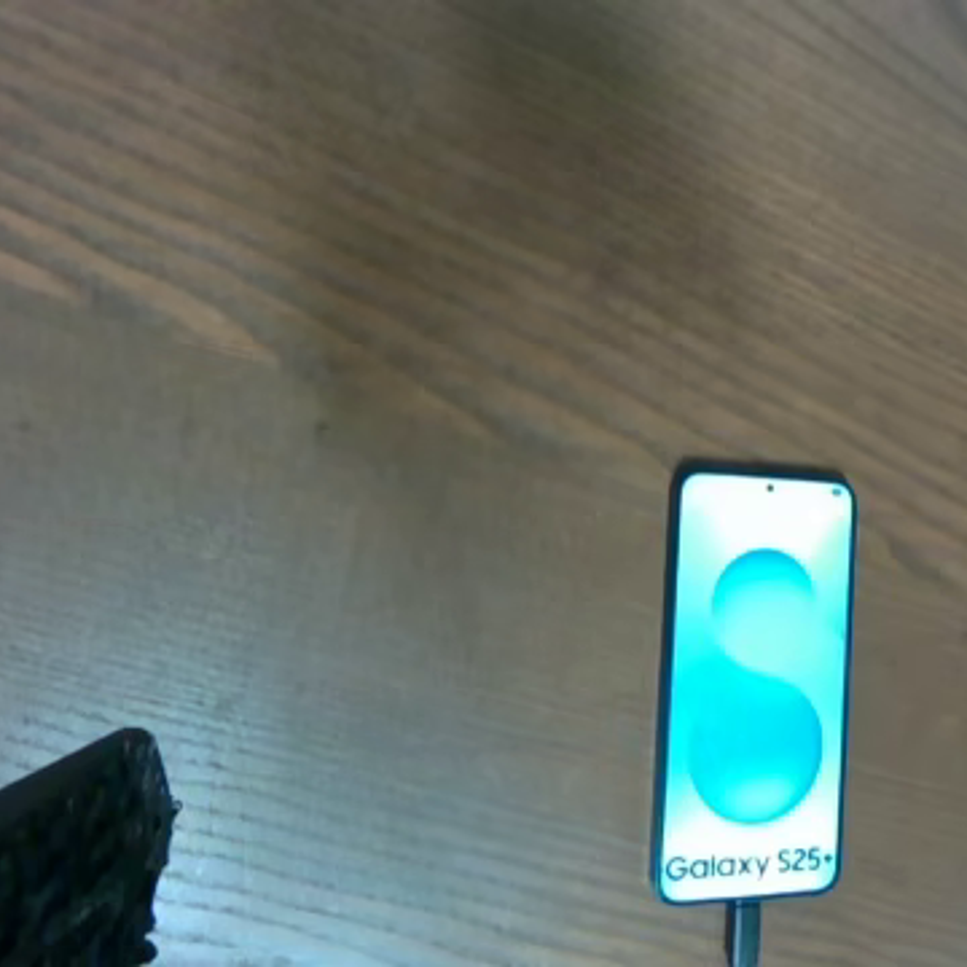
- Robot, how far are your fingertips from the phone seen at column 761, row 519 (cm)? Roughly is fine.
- 24 centimeters
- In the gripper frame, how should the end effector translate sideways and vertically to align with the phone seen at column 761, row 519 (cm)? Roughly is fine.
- 6 centimeters right, 8 centimeters down
